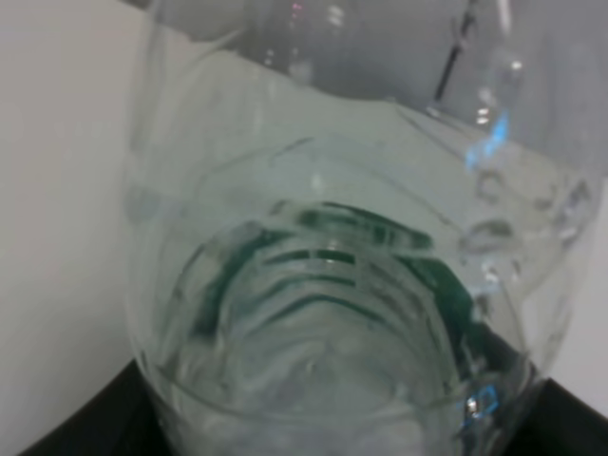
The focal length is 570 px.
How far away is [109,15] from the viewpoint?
0.330 metres

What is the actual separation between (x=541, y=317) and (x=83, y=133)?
216 mm

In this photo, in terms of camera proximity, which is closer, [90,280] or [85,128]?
[90,280]

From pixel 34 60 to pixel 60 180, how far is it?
0.296 ft

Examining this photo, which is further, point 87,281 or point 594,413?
point 87,281

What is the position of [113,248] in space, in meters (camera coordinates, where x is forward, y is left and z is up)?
(0.221, 0.072, -0.006)

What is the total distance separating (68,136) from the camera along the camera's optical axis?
0.257 m

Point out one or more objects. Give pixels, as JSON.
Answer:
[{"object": "bottle", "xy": [322, 285]}]

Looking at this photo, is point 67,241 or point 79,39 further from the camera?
point 79,39

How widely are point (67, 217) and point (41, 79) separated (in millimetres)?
94

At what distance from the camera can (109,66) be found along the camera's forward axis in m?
0.296

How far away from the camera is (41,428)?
0.084 m

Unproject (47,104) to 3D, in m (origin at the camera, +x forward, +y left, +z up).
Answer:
(0.270, 0.119, 0.060)

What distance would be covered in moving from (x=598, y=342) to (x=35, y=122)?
254 millimetres

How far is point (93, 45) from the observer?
1.008 feet

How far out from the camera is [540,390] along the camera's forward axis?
11.0 centimetres

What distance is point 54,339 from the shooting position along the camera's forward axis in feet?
0.629

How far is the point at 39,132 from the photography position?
25.6cm
